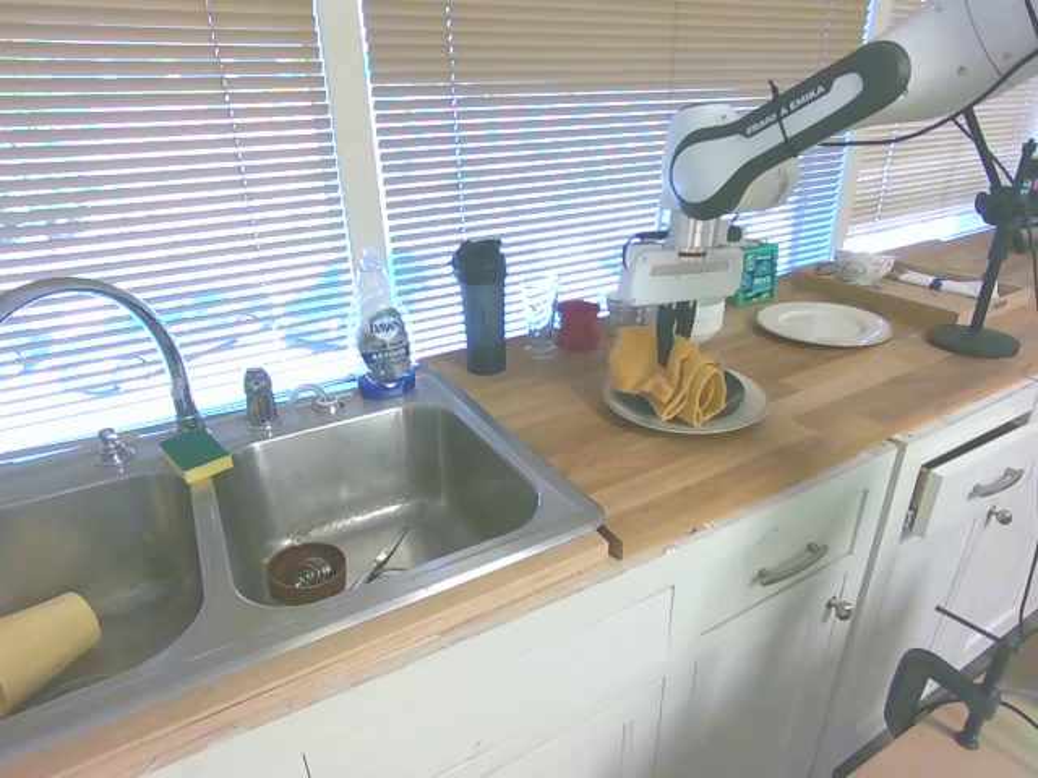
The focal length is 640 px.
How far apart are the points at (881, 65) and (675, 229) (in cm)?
30.3
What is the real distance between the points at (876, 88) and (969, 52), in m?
0.074
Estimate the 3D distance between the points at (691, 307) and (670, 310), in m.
0.038
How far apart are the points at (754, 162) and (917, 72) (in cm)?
15.5
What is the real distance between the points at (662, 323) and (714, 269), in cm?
10.3
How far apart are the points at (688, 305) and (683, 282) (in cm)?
4.2
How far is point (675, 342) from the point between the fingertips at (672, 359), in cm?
3.2
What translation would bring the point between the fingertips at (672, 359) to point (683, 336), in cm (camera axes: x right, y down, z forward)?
1.2, -3.2, -1.9
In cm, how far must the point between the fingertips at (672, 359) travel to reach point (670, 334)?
4.7
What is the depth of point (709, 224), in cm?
84.4
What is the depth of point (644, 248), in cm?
85.0
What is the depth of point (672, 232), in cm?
85.4
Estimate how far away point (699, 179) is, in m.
0.710
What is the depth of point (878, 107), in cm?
60.4
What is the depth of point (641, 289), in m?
0.862
